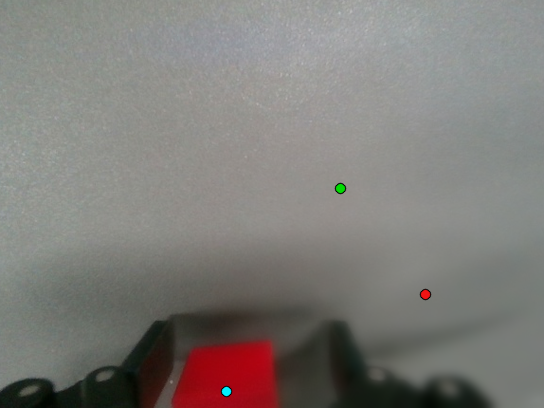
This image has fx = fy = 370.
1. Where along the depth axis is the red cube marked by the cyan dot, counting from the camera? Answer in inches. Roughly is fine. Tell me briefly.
Somewhere near 5 inches.
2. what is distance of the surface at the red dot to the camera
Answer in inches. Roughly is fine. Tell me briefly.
The camera is 6 inches from the surface at the red dot.
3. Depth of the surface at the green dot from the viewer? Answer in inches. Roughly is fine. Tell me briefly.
I'd estimate 6 inches.
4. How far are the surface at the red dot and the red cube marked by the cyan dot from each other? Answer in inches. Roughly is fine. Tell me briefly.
approx 4 inches
